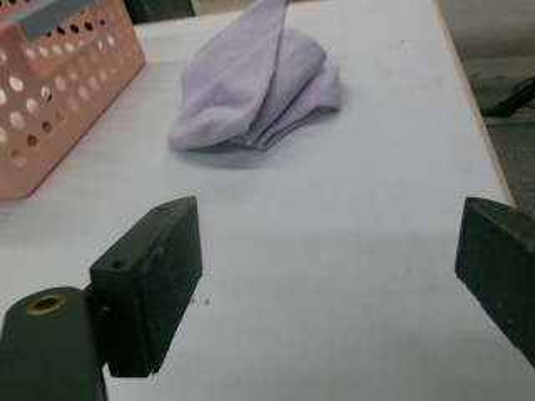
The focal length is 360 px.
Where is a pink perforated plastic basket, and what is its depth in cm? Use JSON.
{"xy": [34, 87], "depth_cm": 22.1}
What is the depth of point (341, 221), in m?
0.166
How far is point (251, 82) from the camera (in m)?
0.208
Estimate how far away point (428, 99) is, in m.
0.224
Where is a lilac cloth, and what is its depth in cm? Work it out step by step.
Position in the image: (259, 87)
Opposite edges: (169, 146), (315, 42)
Span in the image = √((315 − 169)² + (146 − 42)²) = 179 px
True span ≈ 11.0 cm
Depth = focal length × true span ÷ span in the image = 360 × 11.0 ÷ 179 = 22.1 cm
